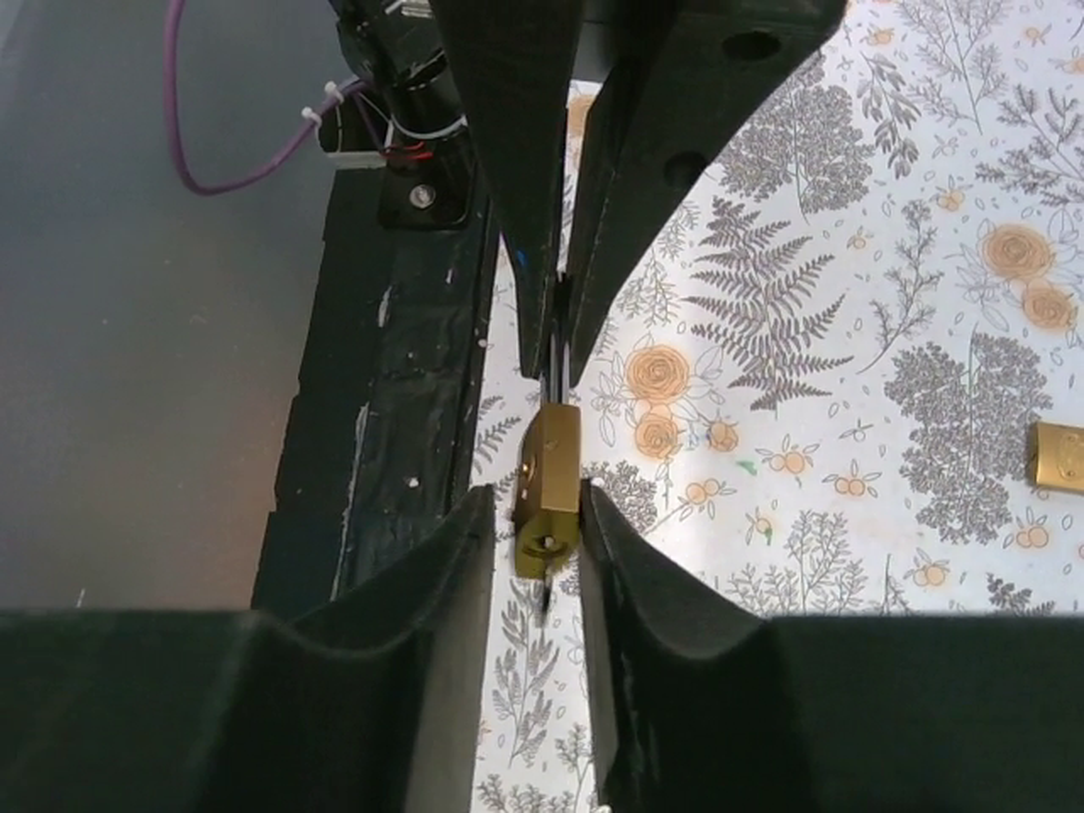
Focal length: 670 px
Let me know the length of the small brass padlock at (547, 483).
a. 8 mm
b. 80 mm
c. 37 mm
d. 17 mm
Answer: c. 37 mm
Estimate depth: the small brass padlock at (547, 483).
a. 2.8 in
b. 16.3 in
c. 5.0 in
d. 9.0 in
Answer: c. 5.0 in
